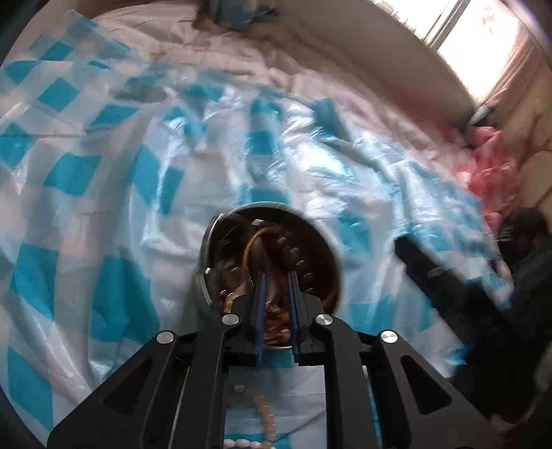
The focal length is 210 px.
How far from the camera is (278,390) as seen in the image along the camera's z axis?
12.0 cm

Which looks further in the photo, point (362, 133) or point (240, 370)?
point (362, 133)

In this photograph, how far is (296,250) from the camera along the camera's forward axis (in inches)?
5.92

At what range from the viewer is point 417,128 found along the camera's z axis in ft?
2.104

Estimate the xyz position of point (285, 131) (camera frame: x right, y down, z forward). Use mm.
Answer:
(17, -143, 303)

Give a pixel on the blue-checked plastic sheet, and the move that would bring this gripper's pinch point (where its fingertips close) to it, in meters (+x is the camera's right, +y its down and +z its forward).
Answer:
[103, 172], offset (-0.157, -0.083, 0.014)

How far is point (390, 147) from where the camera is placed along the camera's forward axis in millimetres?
410

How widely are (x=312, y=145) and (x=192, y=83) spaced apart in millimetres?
227

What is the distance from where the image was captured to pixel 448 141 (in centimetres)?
79.6

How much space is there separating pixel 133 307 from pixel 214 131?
221mm

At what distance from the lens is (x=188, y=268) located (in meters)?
0.146

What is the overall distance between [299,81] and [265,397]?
54.5 centimetres

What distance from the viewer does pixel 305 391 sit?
0.123 meters

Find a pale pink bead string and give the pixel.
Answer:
[265, 414]

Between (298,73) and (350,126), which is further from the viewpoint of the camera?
(298,73)

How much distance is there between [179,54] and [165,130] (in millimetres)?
316

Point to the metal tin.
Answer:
(269, 272)

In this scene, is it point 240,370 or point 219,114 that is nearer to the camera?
point 240,370

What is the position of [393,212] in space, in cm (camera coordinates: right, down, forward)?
(18.0, -2.0, 28.7)

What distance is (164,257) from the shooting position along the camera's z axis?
139mm
